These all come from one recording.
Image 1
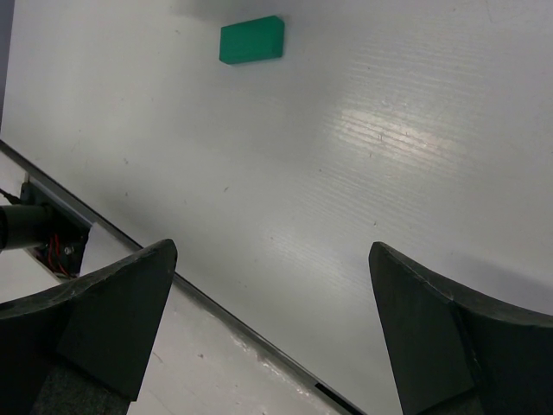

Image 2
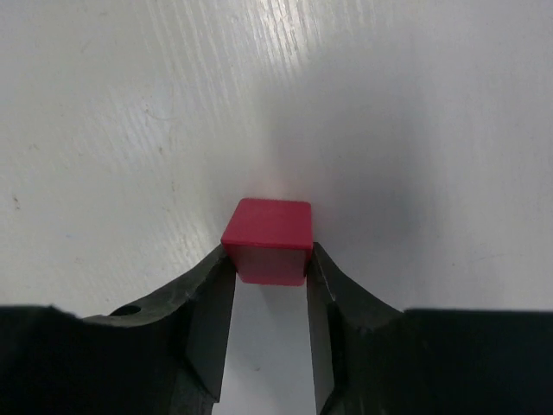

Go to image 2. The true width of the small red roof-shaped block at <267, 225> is 33 mm.
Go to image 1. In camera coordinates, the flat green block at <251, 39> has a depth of 282 mm.
